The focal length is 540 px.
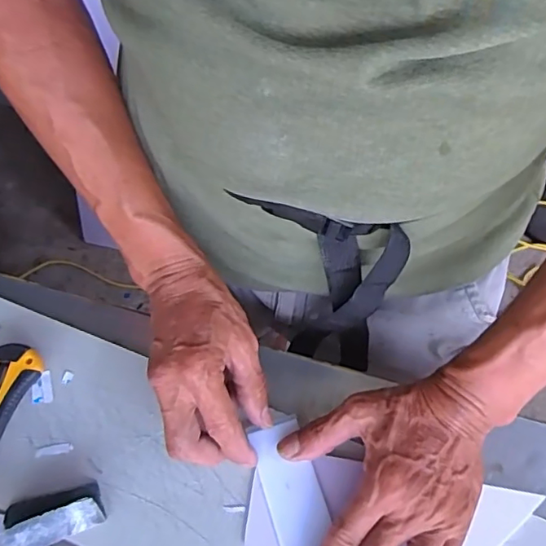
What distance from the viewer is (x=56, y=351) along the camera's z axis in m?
0.42

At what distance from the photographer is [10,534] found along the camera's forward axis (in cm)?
33.7

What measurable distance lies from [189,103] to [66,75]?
117 millimetres

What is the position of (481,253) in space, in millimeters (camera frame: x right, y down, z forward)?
(161, -14, 428)

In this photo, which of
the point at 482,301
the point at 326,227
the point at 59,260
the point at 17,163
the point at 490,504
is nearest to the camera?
the point at 326,227

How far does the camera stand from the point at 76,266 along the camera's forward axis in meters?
1.30

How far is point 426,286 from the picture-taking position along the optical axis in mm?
433

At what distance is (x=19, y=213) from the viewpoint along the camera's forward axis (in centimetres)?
137.9

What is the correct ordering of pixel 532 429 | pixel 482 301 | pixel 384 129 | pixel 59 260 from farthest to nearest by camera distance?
pixel 59 260, pixel 482 301, pixel 532 429, pixel 384 129

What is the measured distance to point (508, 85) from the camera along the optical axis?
0.829 feet

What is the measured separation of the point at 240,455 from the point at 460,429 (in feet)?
0.48

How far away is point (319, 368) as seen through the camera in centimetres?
59.8

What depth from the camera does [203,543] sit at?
1.183 feet

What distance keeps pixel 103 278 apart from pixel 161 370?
1.00m

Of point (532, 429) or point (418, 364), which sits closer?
point (532, 429)

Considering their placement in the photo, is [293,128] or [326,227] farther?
[326,227]

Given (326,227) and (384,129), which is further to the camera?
(326,227)

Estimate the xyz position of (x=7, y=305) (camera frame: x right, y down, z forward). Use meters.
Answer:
(-0.217, 0.027, 0.437)

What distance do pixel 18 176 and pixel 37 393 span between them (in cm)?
119.1

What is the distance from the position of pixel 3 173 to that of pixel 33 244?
25.7 centimetres

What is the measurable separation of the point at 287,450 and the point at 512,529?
0.16m

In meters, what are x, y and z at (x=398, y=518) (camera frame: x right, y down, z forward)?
(0.079, 0.155, 0.338)

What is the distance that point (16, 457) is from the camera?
383 millimetres
